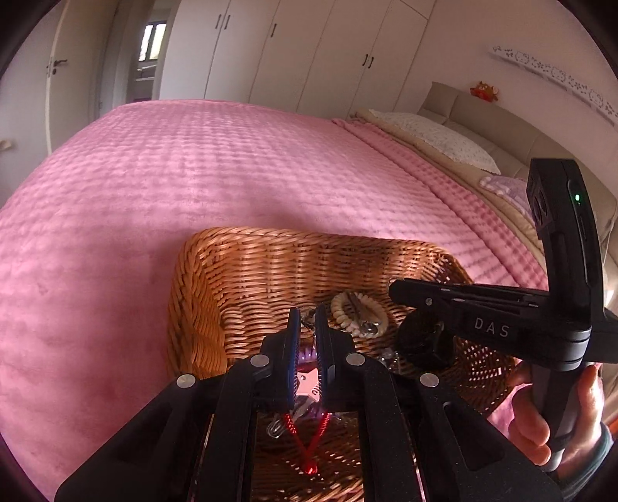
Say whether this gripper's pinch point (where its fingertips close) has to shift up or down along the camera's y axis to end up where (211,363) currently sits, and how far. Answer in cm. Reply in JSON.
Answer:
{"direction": "down", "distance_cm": 3.1}

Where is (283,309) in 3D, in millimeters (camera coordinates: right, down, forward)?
(-22, 46, 200)

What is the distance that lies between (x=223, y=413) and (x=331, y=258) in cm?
17.4

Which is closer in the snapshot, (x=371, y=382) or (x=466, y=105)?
(x=371, y=382)

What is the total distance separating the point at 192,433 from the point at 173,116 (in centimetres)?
83.6

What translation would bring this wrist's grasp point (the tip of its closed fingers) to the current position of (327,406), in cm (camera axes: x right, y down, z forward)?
(0.6, 1.4, -6.5)

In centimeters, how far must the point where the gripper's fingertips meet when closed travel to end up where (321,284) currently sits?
9.0

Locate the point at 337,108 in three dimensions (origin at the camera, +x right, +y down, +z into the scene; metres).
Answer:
(0.249, -1.297, 1.808)

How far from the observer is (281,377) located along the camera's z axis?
7.2 cm

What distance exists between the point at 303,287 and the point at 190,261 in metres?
0.105

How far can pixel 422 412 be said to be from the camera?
51 mm

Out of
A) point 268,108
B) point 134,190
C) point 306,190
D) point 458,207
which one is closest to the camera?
point 134,190

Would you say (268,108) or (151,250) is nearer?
(151,250)

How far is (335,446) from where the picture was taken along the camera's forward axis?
0.388ft

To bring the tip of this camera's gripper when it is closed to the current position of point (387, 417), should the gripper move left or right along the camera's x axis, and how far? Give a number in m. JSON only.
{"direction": "right", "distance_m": 0.020}

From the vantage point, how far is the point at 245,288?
196 mm

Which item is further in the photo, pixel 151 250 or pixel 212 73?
pixel 212 73

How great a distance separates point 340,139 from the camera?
820 mm

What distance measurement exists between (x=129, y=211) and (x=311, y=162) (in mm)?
393

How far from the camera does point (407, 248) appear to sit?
0.243 m

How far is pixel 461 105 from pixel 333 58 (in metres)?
1.073

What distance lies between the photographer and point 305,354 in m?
0.156

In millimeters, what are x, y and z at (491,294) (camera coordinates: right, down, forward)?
(138, 30, 139)

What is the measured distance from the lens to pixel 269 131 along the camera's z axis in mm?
635

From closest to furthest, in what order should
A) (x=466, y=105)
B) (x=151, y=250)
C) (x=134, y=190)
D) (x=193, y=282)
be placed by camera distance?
1. (x=193, y=282)
2. (x=151, y=250)
3. (x=134, y=190)
4. (x=466, y=105)

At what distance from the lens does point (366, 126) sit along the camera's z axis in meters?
1.155

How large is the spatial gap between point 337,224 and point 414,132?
100.6cm
